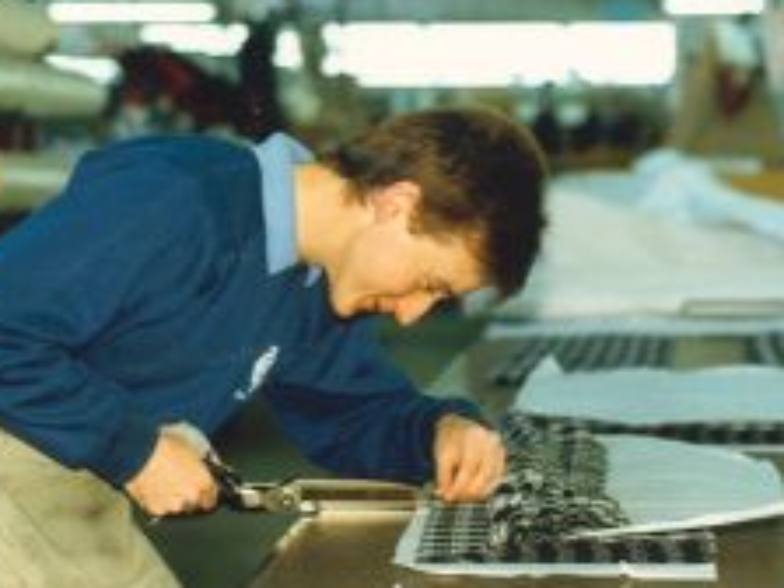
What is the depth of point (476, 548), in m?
1.790
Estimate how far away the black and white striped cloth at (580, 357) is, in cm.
370.1
